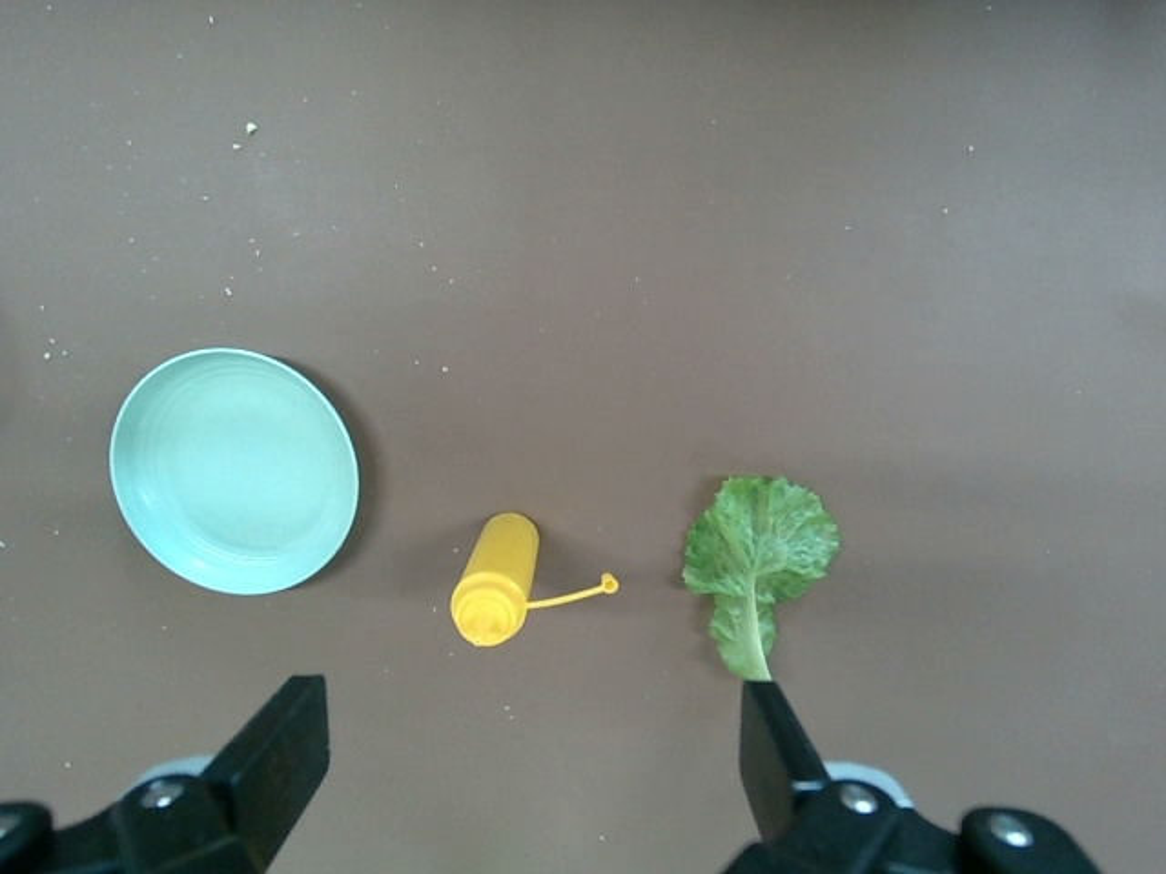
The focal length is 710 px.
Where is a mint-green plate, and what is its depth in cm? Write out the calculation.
Position in the image: (232, 459)
Edges: (142, 380), (325, 562)
Size in pixels = sqrt((325 - 142)^2 + (562 - 380)^2) = 258 px
Actual size: about 19.8 cm
Distance = focal length * actual size / size in pixels = 710 * 19.8 / 258 = 54.5 cm
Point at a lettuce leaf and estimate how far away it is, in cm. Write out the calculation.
Position in the image: (758, 547)
Edges: (712, 637), (792, 485)
Size in pixels = sqrt((792 - 712)^2 + (637 - 485)^2) = 172 px
Actual size: about 13.8 cm
Distance = focal length * actual size / size in pixels = 710 * 13.8 / 172 = 57.0 cm
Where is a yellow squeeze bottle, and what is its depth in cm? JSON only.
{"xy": [492, 601], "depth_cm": 42.5}
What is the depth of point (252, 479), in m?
0.570
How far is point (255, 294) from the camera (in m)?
0.547
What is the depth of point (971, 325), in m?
0.533
